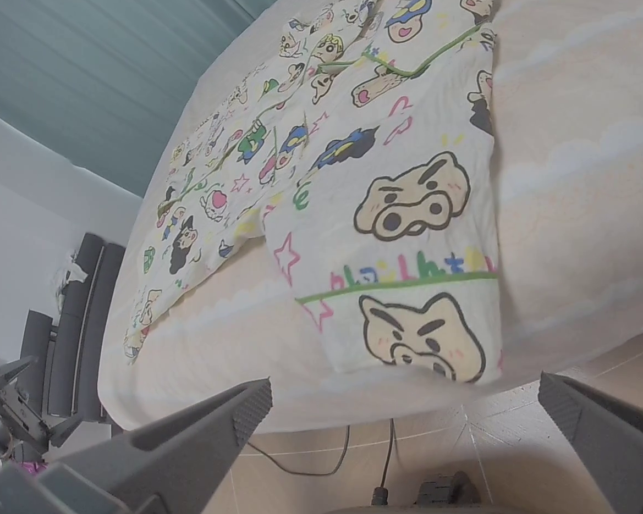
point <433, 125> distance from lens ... 0.137 m
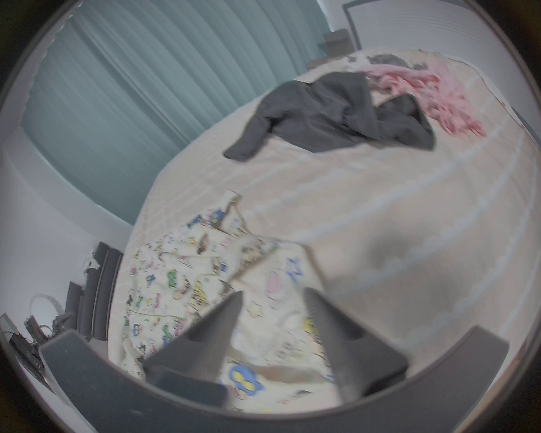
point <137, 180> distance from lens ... 1.319 m
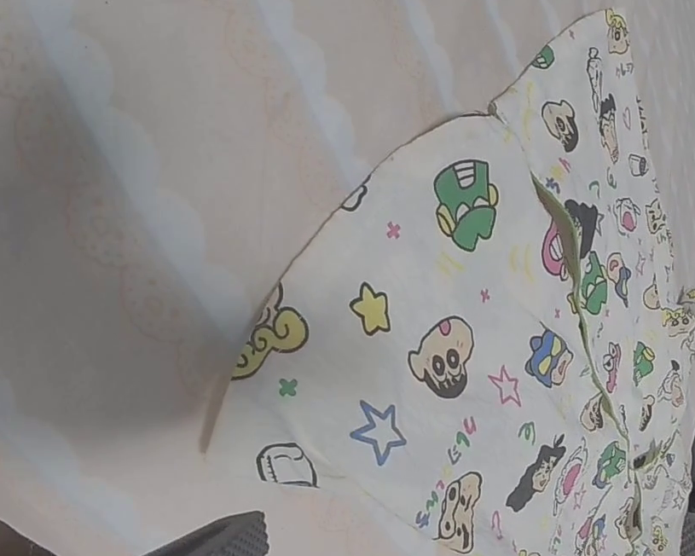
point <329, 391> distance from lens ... 0.177 m
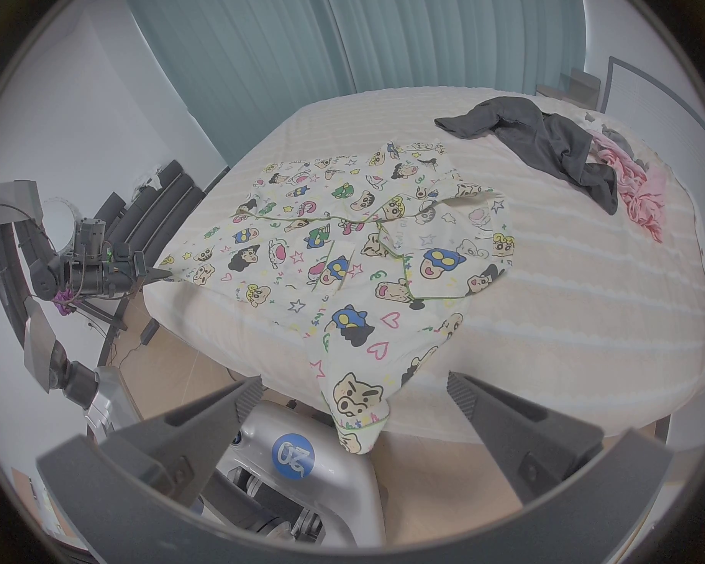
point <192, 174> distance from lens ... 1.526 m
